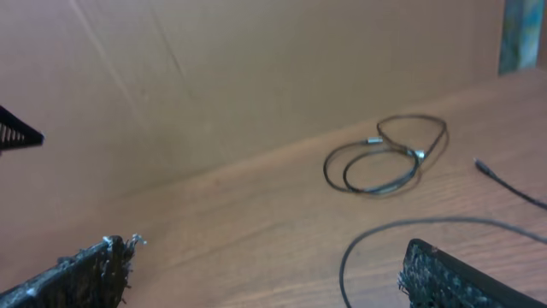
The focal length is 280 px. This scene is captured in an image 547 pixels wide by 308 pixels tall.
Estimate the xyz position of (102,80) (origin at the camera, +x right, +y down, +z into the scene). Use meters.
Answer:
(-0.366, -0.156, 0.600)

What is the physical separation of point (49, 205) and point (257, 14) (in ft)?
2.423

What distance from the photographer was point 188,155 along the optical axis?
0.689 meters

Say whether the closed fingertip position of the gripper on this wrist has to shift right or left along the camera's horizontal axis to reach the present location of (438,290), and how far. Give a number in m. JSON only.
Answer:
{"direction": "right", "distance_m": 0.048}

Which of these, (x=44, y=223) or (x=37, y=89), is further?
(x=44, y=223)

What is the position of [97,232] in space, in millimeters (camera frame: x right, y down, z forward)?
(-400, 184, 635)

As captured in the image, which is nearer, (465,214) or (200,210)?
(465,214)

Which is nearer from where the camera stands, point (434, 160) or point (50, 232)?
point (434, 160)

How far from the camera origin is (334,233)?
0.402m

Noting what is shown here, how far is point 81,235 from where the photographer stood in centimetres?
65.0

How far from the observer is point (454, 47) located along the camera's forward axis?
590 mm

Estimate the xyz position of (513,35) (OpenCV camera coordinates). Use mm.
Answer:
(533, -257, 605)

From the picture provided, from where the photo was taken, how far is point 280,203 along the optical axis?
0.503 metres

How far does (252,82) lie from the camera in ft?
2.006

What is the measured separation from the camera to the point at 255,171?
0.623 m

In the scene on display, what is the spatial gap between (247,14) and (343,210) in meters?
0.413

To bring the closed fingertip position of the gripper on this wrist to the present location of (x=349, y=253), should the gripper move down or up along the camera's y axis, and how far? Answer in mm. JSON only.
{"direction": "down", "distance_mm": 99}

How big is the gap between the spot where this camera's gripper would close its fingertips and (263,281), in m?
0.313

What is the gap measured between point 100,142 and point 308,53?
53.2cm

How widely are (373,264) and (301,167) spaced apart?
0.878ft

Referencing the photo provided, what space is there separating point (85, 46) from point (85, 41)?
0.010 meters

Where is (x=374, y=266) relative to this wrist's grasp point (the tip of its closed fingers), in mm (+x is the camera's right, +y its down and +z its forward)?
(127, 105, 243)

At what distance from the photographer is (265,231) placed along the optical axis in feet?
1.489

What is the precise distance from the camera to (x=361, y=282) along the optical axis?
0.327 metres

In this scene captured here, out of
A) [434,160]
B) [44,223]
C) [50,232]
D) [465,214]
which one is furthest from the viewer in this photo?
[44,223]

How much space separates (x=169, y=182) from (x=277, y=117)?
33.0cm

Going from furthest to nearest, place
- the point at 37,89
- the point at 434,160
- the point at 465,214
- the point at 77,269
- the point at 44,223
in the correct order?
the point at 44,223 → the point at 37,89 → the point at 434,160 → the point at 465,214 → the point at 77,269
